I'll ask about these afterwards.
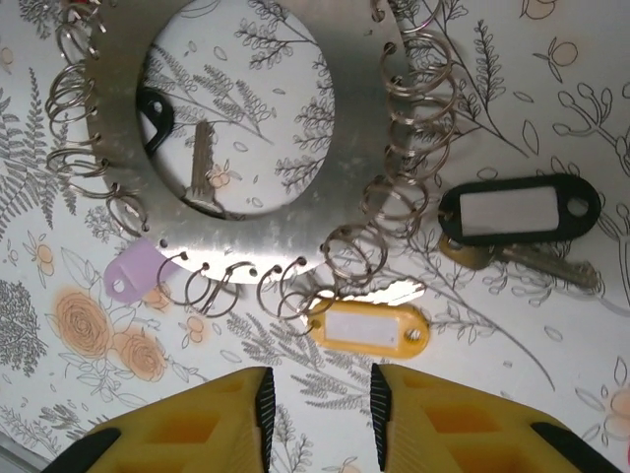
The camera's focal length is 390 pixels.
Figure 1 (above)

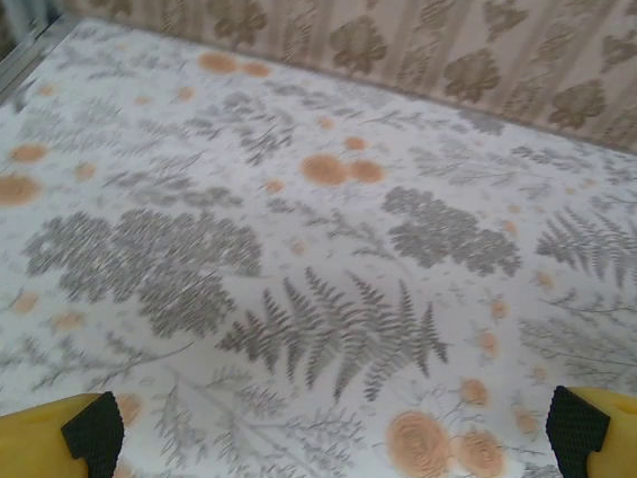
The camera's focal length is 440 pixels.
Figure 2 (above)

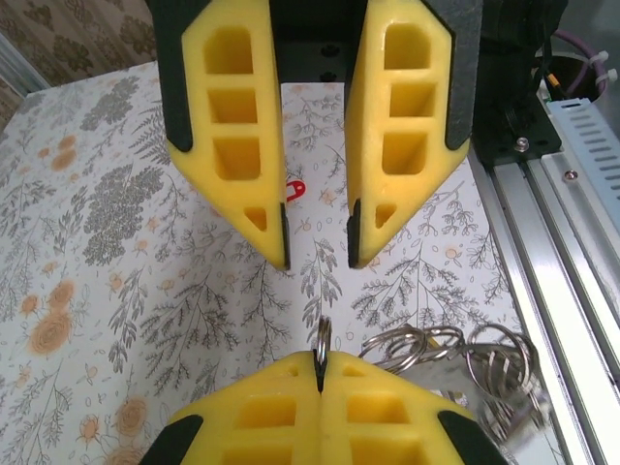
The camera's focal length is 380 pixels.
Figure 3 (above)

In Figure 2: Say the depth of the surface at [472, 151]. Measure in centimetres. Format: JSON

{"answer_cm": 46.7}

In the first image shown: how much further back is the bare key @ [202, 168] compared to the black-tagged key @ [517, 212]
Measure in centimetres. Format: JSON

{"answer_cm": 3.4}

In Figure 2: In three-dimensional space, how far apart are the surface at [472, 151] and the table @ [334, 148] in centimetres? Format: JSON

{"answer_cm": 15.5}

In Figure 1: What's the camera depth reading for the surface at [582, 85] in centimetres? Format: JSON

{"answer_cm": 11.8}

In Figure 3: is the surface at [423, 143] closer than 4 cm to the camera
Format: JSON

{"answer": false}

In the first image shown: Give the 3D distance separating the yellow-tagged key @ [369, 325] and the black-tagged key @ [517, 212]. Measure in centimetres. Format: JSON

{"answer_cm": 6.9}

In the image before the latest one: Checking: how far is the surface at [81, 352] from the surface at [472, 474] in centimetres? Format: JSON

{"answer_cm": 24.4}

